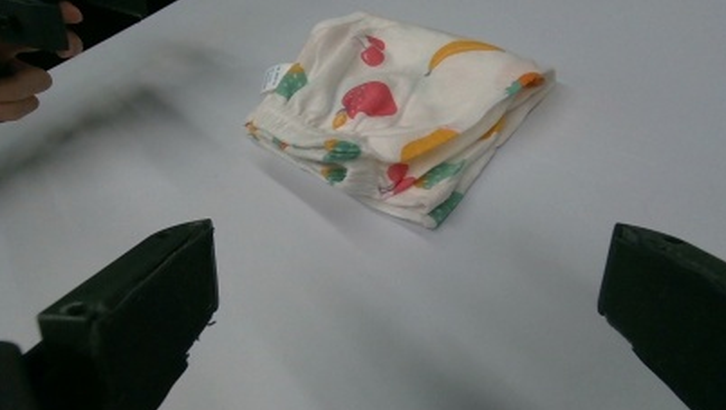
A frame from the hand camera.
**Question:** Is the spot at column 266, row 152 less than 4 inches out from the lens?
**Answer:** No

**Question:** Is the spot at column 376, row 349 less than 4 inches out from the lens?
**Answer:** No

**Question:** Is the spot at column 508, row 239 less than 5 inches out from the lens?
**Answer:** No

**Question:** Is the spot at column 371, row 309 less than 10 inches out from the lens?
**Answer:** Yes

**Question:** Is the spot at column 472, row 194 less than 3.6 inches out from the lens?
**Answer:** No

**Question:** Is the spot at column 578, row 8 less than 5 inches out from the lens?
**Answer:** No

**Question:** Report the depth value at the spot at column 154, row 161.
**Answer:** 10.9 inches

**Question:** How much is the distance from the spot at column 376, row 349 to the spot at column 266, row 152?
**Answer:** 5.8 inches

